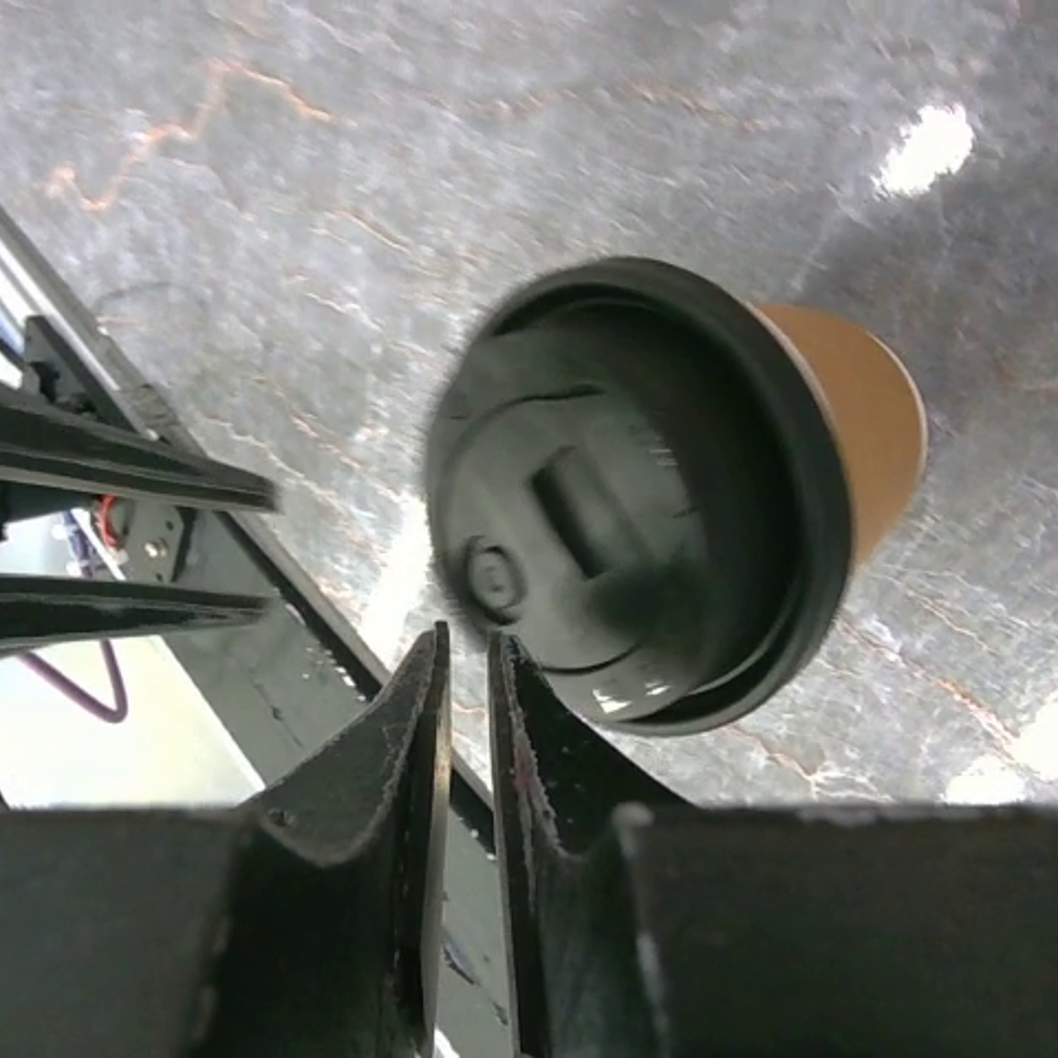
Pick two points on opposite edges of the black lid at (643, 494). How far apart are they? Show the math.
Real span ≈ 7.8 cm
Opposite edges: (467, 352), (820, 637)
Span in pixels = √((820 - 467)² + (637 - 352)²) = 454 px
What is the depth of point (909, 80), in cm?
19.0
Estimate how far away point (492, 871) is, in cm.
35.7
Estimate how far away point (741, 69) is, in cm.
21.4
